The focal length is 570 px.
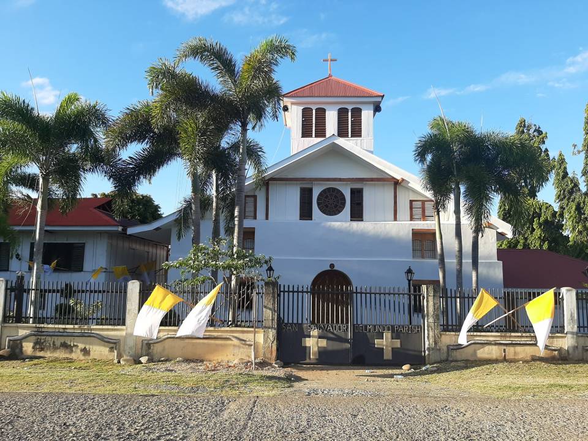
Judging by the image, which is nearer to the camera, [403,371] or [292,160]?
[403,371]

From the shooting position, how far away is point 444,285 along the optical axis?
64.5 ft

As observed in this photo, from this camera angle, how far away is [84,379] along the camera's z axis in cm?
1092

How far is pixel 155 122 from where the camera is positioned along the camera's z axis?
55.4ft

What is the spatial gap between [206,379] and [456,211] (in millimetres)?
11752

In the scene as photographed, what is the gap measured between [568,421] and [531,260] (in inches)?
712

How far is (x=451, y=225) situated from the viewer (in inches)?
839

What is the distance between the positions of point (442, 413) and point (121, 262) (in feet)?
62.2

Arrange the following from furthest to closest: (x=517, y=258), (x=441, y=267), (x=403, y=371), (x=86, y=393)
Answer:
(x=517, y=258) → (x=441, y=267) → (x=403, y=371) → (x=86, y=393)

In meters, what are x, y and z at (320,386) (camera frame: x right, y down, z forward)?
(0.50, 3.21, 10.92)

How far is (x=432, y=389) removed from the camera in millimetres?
10633

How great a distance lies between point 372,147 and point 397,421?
1849cm

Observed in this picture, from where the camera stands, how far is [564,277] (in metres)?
23.1

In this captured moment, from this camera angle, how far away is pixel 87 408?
819 cm

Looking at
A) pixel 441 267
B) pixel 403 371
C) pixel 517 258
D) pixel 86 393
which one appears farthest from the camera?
pixel 517 258

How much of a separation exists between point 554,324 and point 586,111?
648 inches

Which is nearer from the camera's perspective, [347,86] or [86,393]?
[86,393]

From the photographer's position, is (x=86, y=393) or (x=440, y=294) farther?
(x=440, y=294)

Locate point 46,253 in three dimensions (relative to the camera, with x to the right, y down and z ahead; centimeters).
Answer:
(-1003, 135, 2298)

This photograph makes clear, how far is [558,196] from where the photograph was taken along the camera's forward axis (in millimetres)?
31094

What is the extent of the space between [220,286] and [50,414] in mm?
5601

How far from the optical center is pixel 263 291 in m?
13.8

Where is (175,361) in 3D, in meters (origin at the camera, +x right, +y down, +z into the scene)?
(-2.79, 3.31, 13.36)
